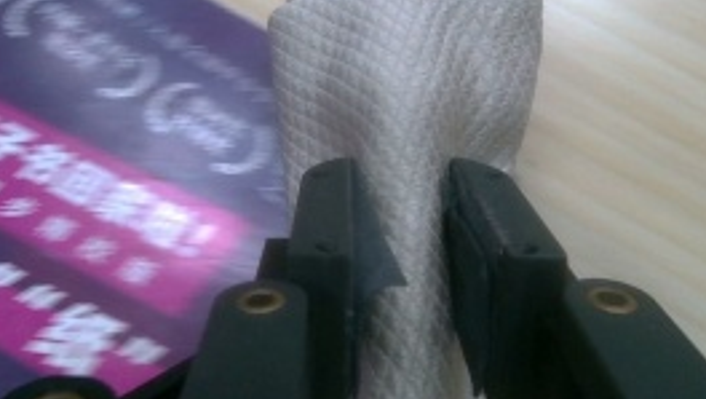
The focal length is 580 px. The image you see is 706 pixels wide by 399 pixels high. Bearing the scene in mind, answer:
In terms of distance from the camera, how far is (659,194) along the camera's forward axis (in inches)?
5.45

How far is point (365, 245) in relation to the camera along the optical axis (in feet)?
0.284

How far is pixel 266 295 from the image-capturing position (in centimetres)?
6.8

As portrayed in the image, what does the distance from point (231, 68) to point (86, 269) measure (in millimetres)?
54

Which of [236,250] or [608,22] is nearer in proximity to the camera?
[236,250]

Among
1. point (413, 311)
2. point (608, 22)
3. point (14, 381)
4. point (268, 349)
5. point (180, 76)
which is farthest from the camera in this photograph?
point (608, 22)

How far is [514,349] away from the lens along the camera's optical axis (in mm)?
73

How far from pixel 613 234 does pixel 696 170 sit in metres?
0.030

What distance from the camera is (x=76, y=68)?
13.1 cm

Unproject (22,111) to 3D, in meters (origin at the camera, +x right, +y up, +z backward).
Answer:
(-0.073, 0.019, -0.125)

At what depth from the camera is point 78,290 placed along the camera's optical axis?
111 mm

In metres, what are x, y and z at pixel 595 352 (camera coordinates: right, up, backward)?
(0.024, -0.015, -0.060)

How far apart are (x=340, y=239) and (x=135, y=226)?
6.1 cm

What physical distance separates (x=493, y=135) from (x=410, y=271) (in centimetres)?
3.7

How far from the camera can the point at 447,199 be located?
93mm

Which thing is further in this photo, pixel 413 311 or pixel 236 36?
pixel 236 36

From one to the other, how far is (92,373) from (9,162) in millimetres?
49

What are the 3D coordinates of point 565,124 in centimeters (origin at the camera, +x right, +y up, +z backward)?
(5.3, 1.9, -14.4)

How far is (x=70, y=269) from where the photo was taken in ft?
0.370

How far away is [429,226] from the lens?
0.089m

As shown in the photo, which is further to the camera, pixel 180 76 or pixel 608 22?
pixel 608 22

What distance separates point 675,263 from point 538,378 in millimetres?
75

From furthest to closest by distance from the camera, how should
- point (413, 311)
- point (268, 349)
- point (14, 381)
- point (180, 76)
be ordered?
point (180, 76) → point (14, 381) → point (413, 311) → point (268, 349)
